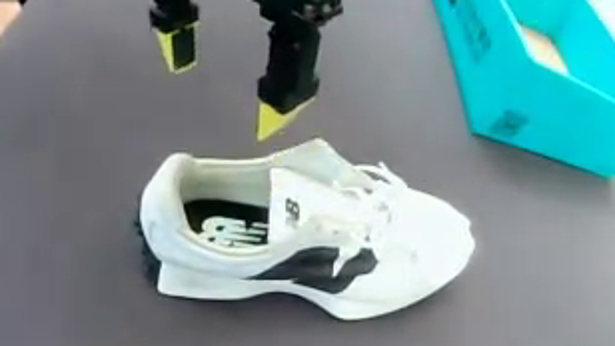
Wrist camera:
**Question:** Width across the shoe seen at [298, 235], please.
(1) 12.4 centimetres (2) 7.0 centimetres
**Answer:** (1) 12.4 centimetres

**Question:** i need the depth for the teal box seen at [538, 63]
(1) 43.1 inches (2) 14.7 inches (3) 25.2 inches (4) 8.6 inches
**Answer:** (2) 14.7 inches

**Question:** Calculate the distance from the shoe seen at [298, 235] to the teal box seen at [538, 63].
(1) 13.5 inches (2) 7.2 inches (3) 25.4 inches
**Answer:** (1) 13.5 inches

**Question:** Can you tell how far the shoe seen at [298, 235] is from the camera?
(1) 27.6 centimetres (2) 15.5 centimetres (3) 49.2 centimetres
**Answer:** (1) 27.6 centimetres

